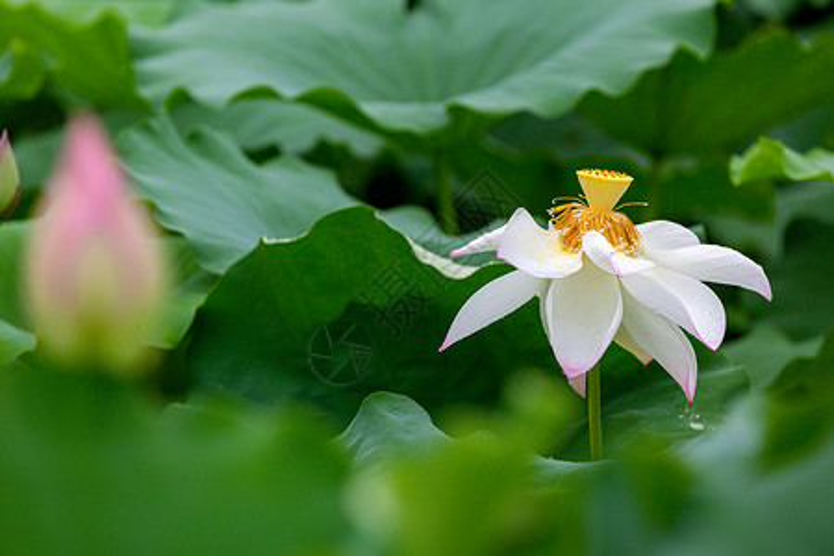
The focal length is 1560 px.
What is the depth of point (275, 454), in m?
0.64
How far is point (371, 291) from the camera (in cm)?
111.7
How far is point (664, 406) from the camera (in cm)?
107.2
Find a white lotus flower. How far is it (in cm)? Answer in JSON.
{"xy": [608, 282], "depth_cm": 88.5}
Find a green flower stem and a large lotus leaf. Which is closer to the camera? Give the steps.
Green flower stem: at (593, 414), depth ≈ 92.0 cm
Large lotus leaf: at (379, 330), depth ≈ 111.8 cm
Depths: 92.0 < 111.8
Closer: green flower stem
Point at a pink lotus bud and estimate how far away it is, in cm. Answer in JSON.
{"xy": [93, 260], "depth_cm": 61.5}
